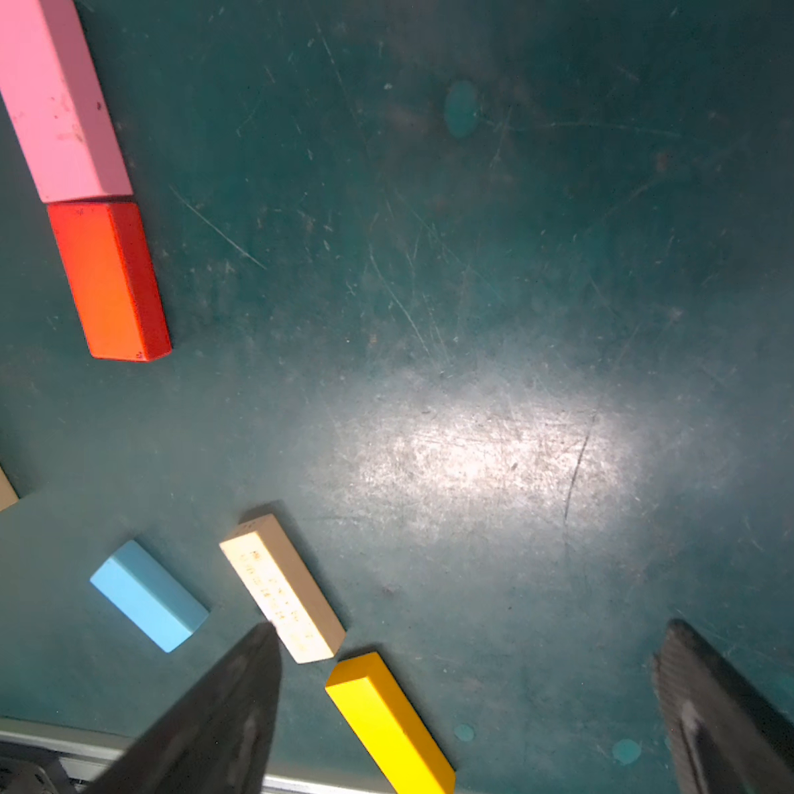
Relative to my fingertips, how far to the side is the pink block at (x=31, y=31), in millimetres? Left: 146 mm
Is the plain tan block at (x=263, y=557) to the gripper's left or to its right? Left
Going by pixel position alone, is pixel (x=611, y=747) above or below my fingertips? Below
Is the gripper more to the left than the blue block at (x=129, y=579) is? Nope
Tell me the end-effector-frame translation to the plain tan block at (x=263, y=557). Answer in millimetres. Left: 94 mm, down: 74 mm, forward: 99 mm
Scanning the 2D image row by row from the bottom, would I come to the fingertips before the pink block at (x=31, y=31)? Yep
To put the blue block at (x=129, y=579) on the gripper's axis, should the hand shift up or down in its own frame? Down
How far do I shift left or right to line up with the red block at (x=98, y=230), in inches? Left: 5.5 in
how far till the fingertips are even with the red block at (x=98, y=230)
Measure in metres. 0.120 m
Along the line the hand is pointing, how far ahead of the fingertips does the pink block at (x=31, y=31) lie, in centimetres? 12.5 cm
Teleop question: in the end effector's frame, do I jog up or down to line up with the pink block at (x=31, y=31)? Up
